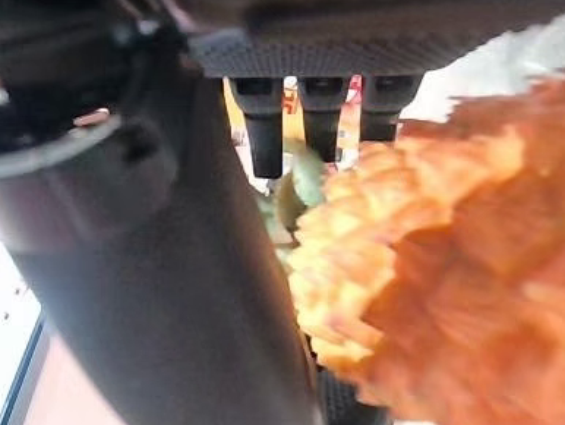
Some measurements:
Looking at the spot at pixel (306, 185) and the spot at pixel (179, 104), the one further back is the spot at pixel (306, 185).
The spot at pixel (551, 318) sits 0.090 m from the camera.
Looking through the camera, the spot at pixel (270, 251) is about 0.089 m away.
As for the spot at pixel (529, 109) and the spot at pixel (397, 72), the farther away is the spot at pixel (529, 109).
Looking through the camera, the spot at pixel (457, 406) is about 0.105 m away.
